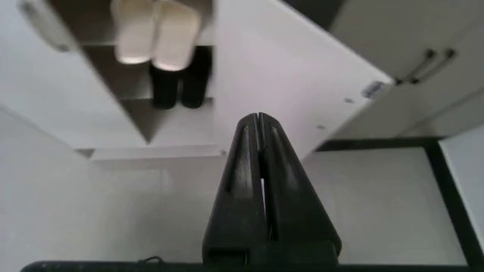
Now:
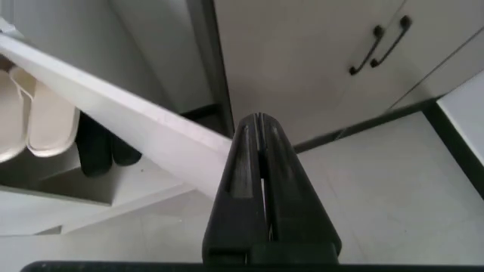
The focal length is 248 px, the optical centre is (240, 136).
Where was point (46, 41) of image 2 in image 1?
out of view
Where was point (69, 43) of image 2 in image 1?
out of view
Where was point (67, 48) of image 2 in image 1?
out of view
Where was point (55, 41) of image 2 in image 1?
out of view
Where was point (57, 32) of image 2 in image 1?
out of view
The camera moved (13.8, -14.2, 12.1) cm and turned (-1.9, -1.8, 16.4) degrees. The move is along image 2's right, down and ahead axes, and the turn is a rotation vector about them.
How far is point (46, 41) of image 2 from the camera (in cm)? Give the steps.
Match in image 1: out of view, so can't triangulate
Estimated depth ≈ 26.7 cm
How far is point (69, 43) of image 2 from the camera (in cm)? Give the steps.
Match in image 1: out of view, so can't triangulate
Estimated depth ≈ 31.2 cm
